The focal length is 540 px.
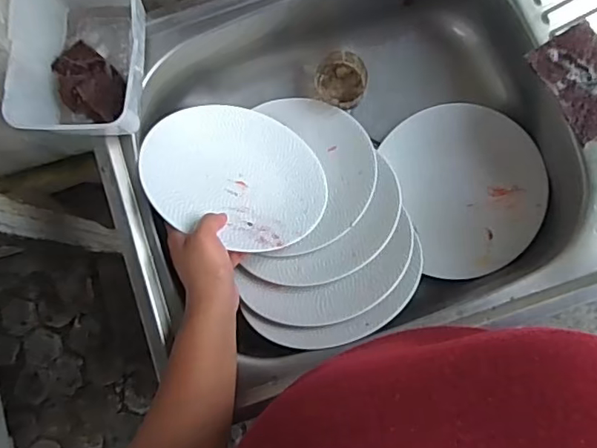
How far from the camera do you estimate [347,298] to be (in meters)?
0.555

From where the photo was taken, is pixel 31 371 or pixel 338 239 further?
pixel 31 371

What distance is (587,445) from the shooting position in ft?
0.688

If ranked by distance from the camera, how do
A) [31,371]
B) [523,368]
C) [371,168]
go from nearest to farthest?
[523,368]
[371,168]
[31,371]

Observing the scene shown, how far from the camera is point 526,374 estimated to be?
0.806ft

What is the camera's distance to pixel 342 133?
2.118 feet

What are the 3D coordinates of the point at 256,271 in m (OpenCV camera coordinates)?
(-0.044, 0.051, 0.589)

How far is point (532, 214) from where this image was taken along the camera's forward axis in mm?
592

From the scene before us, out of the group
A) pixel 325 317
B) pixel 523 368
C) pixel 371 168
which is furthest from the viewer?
pixel 371 168

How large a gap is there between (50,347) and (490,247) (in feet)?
4.003

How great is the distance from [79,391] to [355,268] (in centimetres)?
112.3

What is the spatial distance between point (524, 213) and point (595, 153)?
10.8cm

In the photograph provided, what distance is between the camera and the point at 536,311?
49.8 cm

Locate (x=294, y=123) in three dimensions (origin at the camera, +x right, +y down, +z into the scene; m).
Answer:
(-0.004, -0.122, 0.660)

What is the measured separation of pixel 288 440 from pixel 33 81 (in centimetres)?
44.4

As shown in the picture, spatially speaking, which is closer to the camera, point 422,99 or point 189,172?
point 189,172

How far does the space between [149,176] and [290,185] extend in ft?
0.504

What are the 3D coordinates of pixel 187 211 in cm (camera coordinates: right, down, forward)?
(-11.2, -1.3, 56.3)

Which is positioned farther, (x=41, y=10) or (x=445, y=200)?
(x=445, y=200)

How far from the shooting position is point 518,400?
0.766ft

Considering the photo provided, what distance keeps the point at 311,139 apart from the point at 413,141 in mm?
126

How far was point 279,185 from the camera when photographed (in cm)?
62.1

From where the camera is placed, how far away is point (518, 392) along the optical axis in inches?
9.36
